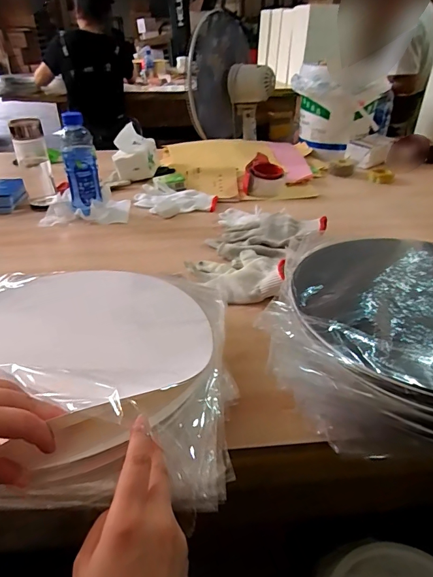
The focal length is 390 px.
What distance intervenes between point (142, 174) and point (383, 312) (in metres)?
0.818

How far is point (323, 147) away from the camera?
126.1cm

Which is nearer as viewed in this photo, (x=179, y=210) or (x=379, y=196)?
(x=179, y=210)

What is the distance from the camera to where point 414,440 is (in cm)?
37.4

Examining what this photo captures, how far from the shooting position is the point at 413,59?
6.748ft

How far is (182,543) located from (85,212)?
735mm

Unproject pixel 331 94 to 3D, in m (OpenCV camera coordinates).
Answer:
(0.335, -0.564, 1.158)

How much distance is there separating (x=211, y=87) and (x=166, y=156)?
1.376ft

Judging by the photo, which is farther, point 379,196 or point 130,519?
point 379,196

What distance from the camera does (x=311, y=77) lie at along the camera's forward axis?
117.3 centimetres

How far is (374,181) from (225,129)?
727 mm

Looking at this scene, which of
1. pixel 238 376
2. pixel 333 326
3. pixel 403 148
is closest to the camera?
pixel 333 326

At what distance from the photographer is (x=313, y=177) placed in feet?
3.527

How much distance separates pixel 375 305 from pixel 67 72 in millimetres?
2015

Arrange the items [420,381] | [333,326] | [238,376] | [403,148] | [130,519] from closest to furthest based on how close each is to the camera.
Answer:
[130,519], [420,381], [333,326], [238,376], [403,148]

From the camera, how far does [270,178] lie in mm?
969

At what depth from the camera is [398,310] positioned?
1.344 ft

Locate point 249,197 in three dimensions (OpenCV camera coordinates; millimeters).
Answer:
(83, -226, 983)

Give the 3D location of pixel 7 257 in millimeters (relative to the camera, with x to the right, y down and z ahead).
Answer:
(-383, -57, 712)

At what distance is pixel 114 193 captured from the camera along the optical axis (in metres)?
0.969

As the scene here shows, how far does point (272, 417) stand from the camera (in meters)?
0.417

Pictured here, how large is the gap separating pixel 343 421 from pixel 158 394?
7.01 inches

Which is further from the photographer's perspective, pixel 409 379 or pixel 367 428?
pixel 367 428
